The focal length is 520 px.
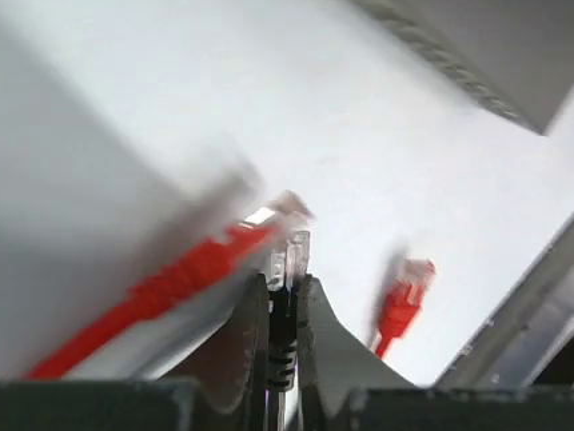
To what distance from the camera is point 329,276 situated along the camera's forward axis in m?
0.185

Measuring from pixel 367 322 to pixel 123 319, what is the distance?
0.138 meters

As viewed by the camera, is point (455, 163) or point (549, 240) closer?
point (455, 163)

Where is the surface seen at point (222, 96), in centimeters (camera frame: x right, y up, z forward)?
(-1.3, 2.4, 10.7)

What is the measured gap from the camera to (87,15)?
0.080 m

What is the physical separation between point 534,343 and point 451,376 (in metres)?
0.254

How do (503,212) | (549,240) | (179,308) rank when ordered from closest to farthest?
(179,308) → (503,212) → (549,240)

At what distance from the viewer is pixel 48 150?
0.288 feet

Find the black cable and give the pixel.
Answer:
(280,352)

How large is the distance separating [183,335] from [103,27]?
0.083 meters

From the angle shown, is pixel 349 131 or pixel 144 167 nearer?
pixel 144 167

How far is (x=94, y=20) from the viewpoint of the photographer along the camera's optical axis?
0.081m

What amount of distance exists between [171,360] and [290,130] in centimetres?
6.9

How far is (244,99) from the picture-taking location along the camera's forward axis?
112 millimetres

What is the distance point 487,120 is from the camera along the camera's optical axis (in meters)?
0.206

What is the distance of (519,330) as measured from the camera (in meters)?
0.468

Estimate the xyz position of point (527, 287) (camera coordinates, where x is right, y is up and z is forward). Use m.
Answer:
(0.195, -0.058, 0.420)

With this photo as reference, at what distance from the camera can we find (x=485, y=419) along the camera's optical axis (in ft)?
0.108
